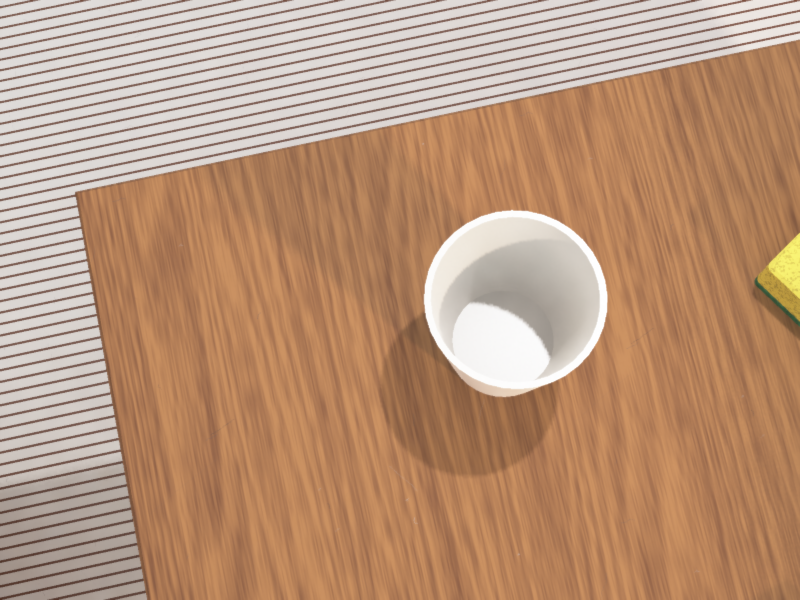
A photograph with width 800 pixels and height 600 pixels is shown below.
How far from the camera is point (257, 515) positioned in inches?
31.37

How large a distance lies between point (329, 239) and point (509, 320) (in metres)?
0.11

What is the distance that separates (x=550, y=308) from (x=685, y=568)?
0.506 feet

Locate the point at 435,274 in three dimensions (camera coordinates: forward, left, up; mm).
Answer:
(719, -17, 12)

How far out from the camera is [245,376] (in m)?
0.81

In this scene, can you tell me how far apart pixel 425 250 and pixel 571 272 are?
10.9cm

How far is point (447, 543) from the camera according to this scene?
79.3cm

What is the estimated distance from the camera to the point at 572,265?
2.429 feet

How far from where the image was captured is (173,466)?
803mm

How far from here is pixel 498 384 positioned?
0.70 metres

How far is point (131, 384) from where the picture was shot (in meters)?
0.81

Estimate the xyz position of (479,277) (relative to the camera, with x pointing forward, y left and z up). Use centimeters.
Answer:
(79.0, -4.2, 1.2)

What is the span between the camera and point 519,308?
0.82m

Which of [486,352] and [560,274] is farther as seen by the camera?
[486,352]

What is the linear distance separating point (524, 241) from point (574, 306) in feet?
0.14

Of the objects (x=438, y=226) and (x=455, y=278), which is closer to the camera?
(x=455, y=278)

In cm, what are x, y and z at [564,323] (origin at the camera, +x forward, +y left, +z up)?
(78.6, -8.6, -1.2)

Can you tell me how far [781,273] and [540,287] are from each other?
0.13 m

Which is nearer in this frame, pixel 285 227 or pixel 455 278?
pixel 455 278

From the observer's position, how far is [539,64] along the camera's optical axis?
1.67 m

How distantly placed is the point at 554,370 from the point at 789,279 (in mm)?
140
